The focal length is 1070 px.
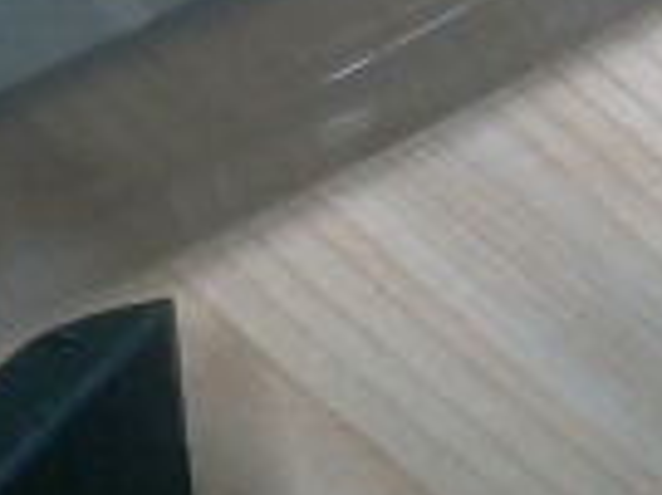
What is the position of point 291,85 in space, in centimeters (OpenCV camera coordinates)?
(-0.4, -1.8, 12.1)

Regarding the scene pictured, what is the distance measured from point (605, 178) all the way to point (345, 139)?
0.030 metres

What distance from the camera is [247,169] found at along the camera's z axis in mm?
123

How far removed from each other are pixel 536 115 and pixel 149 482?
63 millimetres

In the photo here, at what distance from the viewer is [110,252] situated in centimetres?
12.0

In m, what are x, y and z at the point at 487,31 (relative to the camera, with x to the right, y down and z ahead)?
(0.019, -0.026, 0.127)

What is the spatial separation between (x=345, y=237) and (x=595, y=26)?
0.136 feet

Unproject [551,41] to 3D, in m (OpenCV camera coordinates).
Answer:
(0.027, -0.025, 0.128)

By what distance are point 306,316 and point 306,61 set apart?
29 mm

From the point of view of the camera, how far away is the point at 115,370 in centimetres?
8.0

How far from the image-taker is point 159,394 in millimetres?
86

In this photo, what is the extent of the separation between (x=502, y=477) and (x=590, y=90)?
49 millimetres

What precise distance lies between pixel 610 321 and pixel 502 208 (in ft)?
0.059

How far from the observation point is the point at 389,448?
0.104 meters

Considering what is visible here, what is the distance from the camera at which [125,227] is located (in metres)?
0.120

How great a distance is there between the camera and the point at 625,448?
10.0cm

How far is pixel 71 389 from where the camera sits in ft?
0.251

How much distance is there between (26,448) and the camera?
0.070m
